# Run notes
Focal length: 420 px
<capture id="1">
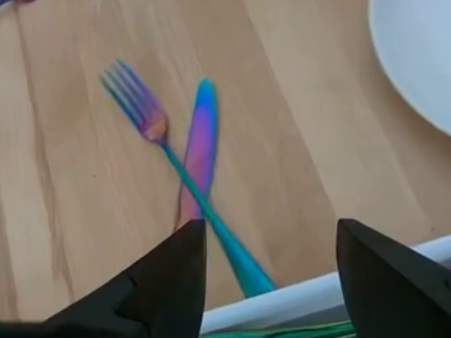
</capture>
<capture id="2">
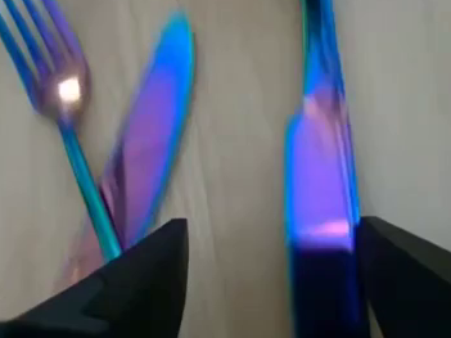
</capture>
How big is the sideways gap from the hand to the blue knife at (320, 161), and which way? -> The TCP must translate sideways to align with the blue knife at (320, 161), by 1.5 centimeters to the right.
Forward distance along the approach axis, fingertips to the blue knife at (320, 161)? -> Counting only the direction the gripper points, the blue knife at (320, 161) is ahead of the jaw tips by 2.1 centimeters.
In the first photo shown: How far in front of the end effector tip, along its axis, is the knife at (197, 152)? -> Along the tool axis, the knife at (197, 152) sits beyond the tool tip by 17.7 centimeters.
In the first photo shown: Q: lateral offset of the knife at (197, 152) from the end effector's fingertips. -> Taken left-right from the claw, the knife at (197, 152) is located 3.7 centimeters to the left.
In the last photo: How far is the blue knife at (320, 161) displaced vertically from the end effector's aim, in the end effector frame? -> From the hand camera's perspective, the blue knife at (320, 161) is offset from the gripper centerline by 1.3 centimeters up.
